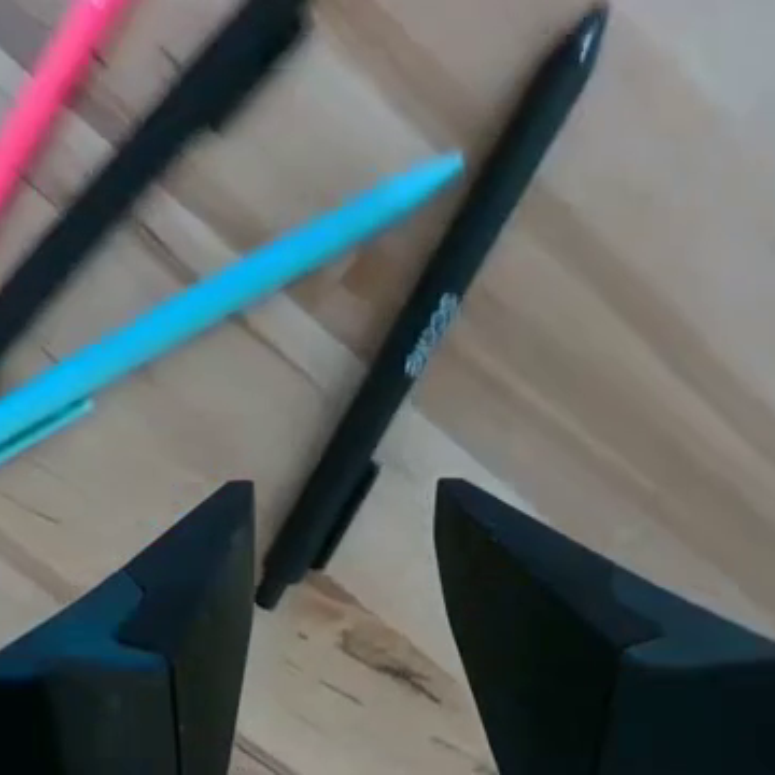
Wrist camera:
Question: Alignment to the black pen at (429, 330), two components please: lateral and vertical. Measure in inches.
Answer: Move 0.8 inches right and 0.6 inches up.

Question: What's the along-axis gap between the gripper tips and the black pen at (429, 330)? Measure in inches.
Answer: Looks like 2.0 inches.

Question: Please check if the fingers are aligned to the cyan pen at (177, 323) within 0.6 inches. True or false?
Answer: False

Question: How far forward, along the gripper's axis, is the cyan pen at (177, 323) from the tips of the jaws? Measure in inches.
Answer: Roughly 2.2 inches ahead of the tips.

